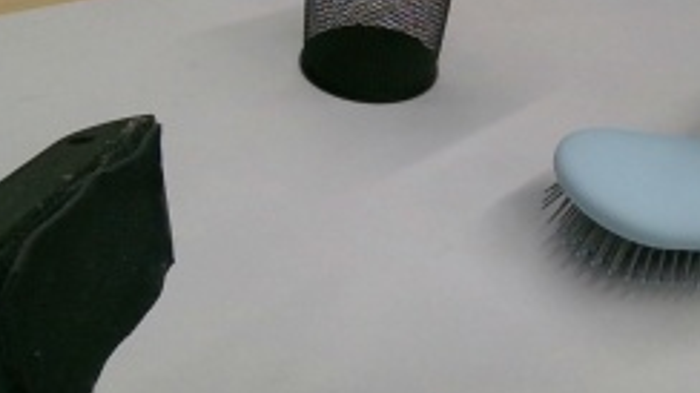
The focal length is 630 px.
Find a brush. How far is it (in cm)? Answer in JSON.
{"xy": [655, 196], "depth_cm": 25.5}
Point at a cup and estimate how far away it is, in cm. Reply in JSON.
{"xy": [385, 64], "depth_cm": 33.7}
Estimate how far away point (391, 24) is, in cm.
32.1
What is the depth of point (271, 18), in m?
0.41
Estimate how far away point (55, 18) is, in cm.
37.9
